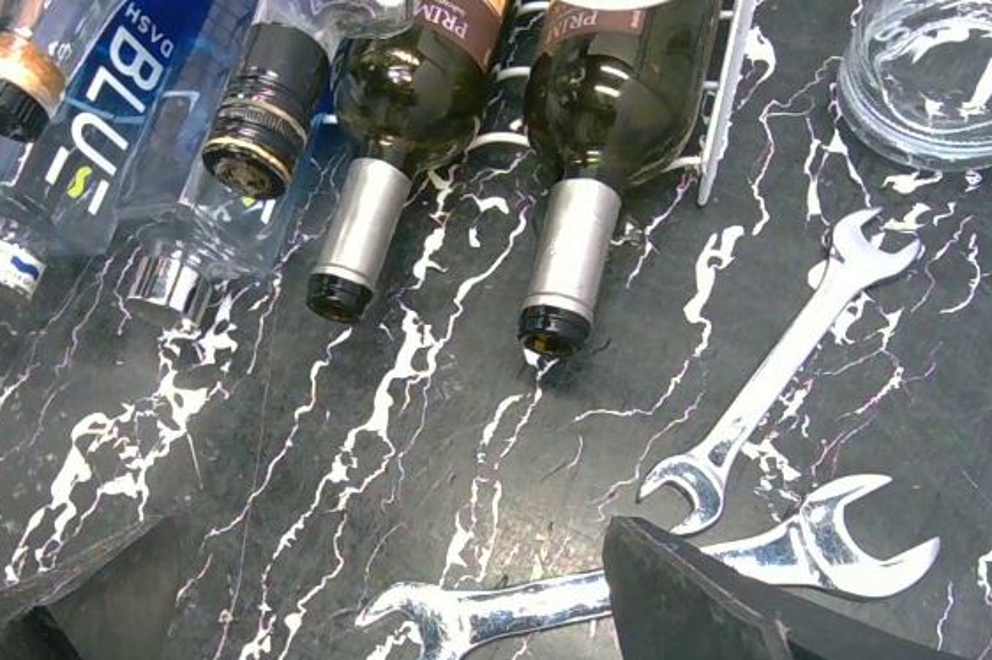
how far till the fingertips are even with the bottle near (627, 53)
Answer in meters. 0.231 m
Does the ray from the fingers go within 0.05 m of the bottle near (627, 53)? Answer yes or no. No
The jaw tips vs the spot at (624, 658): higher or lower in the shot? Higher
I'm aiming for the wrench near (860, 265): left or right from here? Right
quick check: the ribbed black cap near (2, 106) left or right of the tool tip Left
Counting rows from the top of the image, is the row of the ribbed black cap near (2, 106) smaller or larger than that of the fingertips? Smaller
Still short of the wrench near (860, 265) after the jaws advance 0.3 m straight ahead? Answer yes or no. No
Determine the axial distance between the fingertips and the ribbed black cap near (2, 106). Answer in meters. 0.168 m
